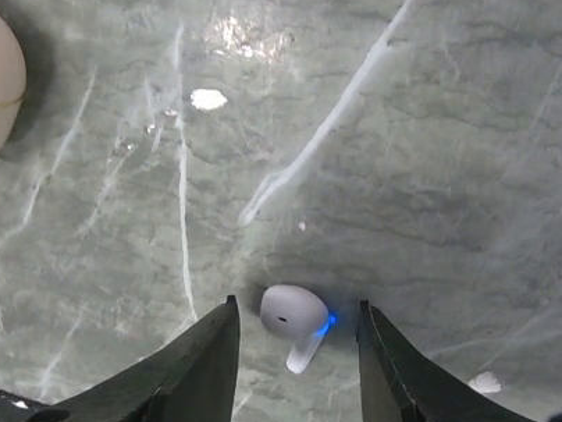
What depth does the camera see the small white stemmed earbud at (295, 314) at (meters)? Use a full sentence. The small white stemmed earbud at (295, 314) lies at roughly 0.151 metres from the camera.
